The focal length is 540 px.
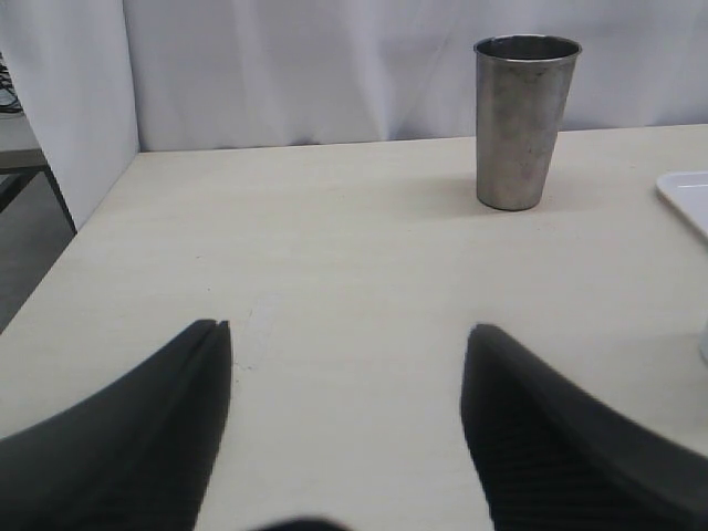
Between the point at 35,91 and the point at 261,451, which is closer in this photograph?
the point at 261,451

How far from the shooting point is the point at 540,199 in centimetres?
53.2

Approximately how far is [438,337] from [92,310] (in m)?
0.26

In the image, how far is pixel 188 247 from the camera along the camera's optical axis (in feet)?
1.61

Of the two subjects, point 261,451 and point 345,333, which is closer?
point 261,451

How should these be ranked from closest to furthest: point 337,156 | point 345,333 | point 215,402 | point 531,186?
point 215,402 < point 345,333 < point 531,186 < point 337,156

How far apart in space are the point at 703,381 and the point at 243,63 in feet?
1.74

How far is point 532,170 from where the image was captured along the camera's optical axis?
19.36 inches

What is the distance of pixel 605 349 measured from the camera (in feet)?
1.19

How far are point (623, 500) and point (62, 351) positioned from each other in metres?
0.41

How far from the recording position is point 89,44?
1.758 ft

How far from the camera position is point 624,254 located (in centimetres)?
44.9

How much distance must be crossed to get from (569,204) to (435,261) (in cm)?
16.3

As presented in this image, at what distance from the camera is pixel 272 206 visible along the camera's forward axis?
21.59 inches

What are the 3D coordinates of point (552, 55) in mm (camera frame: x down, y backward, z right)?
(-165, -490, 179)

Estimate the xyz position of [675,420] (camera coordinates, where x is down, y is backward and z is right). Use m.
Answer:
(0.103, -0.314, 0.184)

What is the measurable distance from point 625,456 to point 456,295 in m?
0.35

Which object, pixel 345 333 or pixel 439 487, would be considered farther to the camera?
pixel 345 333

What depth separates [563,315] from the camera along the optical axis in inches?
15.39

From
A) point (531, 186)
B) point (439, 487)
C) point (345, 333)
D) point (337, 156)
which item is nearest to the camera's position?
point (439, 487)

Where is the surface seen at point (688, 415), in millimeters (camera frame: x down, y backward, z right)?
(100, -316, 193)

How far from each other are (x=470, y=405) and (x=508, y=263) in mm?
349

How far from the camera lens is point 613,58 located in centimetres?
63.5
